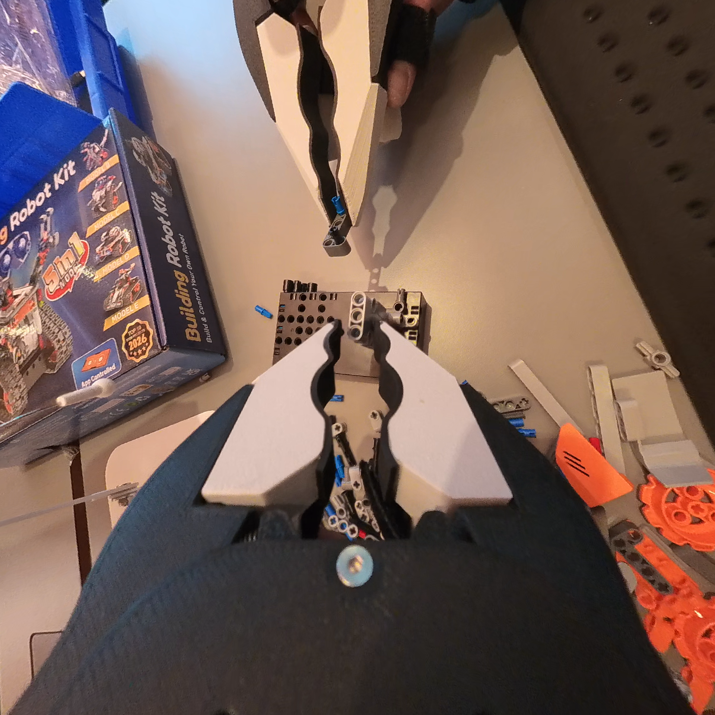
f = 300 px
What's the straight distance from the light grey holed beam seen at 356,314 over to the black perforated block seen at 305,321, in centimetres? Round it. Tell me briefly.
Answer: Approximately 7 cm.
From the viewpoint of this shot, is the spot at pixel 294,213 under 40 cm away?
Answer: yes
Estimate how far from the lens the black perforated block seen at 305,321 is. I need it in centimetres. Round it. Tell me briefly.
Answer: It's 21 cm away.
How far apart, point to point, are the blue kit box seen at 155,251 and the spot at pixel 294,213, in centimetres? Round it. Tell me briefly.
Answer: ~11 cm
depth from camera for the spot at pixel 187,206
I need it in centimetres. Round it. Tell me briefly.
Answer: Depth: 30 cm.
